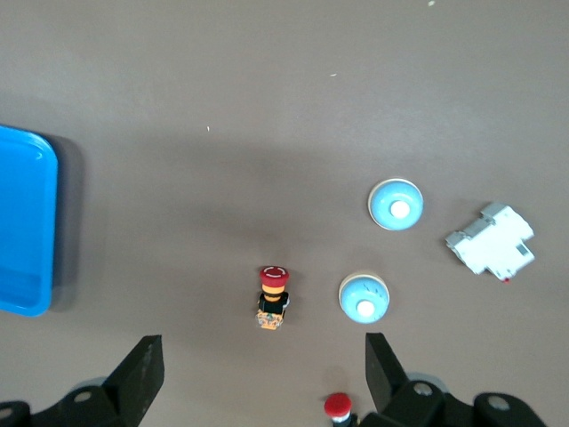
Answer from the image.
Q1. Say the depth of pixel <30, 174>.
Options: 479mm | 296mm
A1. 479mm

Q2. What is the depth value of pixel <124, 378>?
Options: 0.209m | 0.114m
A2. 0.114m

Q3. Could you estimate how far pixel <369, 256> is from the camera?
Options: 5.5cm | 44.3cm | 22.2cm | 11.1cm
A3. 44.3cm

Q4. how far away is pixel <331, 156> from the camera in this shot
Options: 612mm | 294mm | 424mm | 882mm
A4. 424mm

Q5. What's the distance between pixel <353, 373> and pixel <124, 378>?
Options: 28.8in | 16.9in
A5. 16.9in

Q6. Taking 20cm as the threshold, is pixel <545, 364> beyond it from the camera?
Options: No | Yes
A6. Yes

